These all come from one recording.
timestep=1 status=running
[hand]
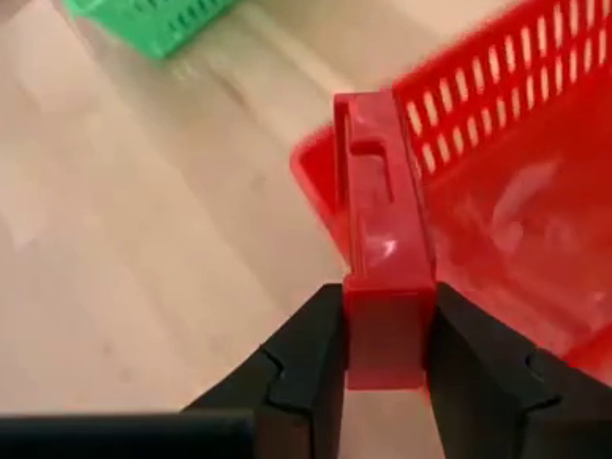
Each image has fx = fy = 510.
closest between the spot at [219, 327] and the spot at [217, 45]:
the spot at [219, 327]
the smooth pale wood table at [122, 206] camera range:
0.27 m
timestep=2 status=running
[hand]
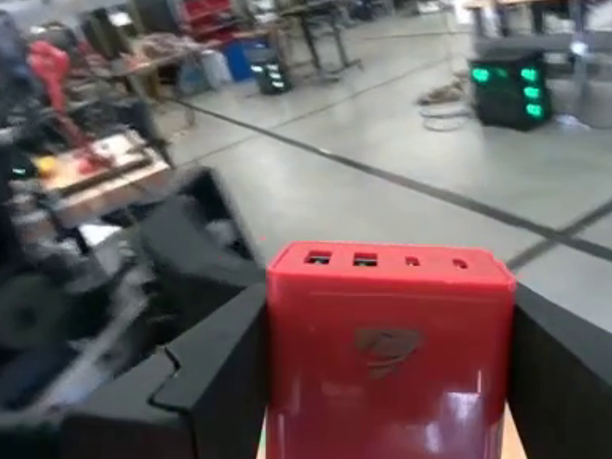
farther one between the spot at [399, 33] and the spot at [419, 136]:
the spot at [399, 33]
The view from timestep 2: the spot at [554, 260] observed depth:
2.01 m
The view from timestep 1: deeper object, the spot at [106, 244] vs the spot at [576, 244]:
the spot at [106, 244]
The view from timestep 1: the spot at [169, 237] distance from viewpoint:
0.26 m
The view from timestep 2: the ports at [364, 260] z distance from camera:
0.10 m
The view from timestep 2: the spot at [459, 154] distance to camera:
3.26 m
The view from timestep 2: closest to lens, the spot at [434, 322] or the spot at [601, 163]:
the spot at [434, 322]
